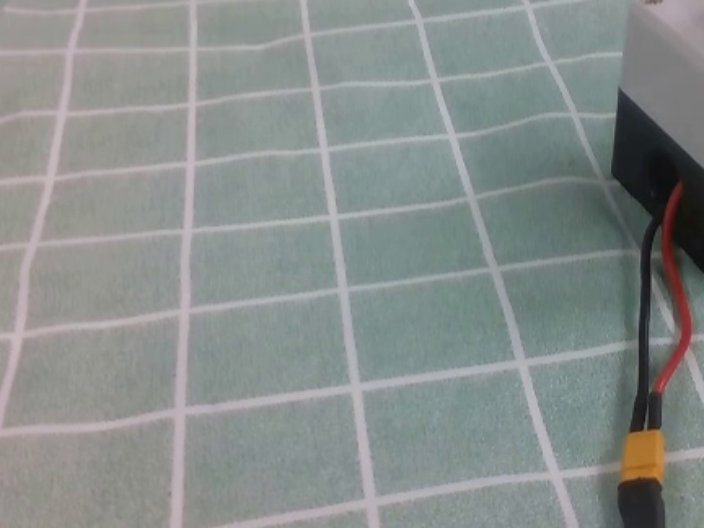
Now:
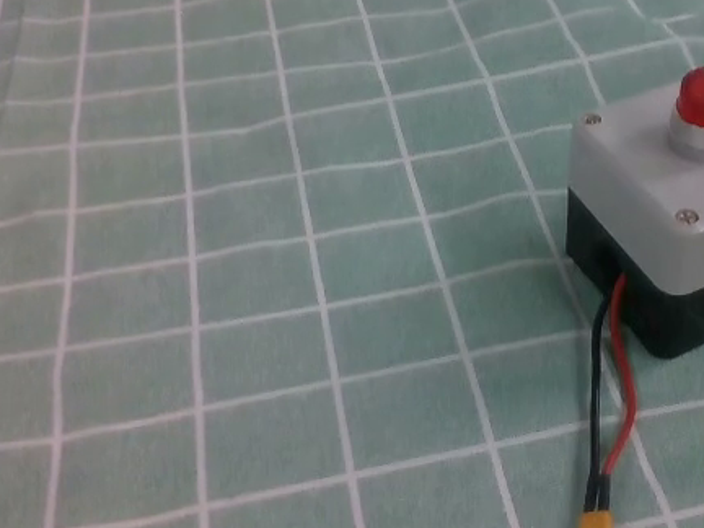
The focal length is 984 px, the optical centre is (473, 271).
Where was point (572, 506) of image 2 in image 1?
[616, 429]
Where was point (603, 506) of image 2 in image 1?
[654, 425]
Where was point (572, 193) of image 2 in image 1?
[623, 96]
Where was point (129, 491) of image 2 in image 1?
[95, 391]
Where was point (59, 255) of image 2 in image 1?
[43, 154]
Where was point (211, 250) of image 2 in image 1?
[211, 157]
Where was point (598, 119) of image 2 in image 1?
[659, 0]
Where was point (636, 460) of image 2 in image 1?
[692, 385]
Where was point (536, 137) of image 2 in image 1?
[580, 63]
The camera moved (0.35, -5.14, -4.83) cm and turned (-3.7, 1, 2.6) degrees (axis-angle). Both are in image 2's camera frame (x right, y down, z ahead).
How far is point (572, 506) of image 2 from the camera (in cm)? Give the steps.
Same point in image 1: (616, 429)
Lens distortion: small
With the camera's turn undone = (616, 429) rotated by (3.7, -1, -2.6) degrees = (603, 358)
Disparity in y = 358 − 506 = -148 px
Pixels from centre = 358 − 271 = 87 px
Depth = (focal length × move down − pixels from centre × move ahead) / disparity = (984 × (-5.14) − 87 × (-4.83)) / (-148) = (-5057.76 − (-420.21)) / (-148) = -4637.55 / (-148) = 31.3 cm
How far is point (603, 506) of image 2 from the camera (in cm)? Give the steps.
Same point in image 1: (654, 425)
Lens distortion: small
With the camera's turn undone = (654, 425) rotated by (3.7, -1, -2.6) degrees = (640, 352)
Disparity in y = 352 − 506 = -154 px
Pixels from centre = 352 − 271 = 81 px
Depth = (focal length × move down − pixels from centre × move ahead) / disparity = (984 × (-5.14) − 81 × (-4.83)) / (-154) = (-5057.76 − (-391.23)) / (-154) = -4666.53 / (-154) = 30.3 cm
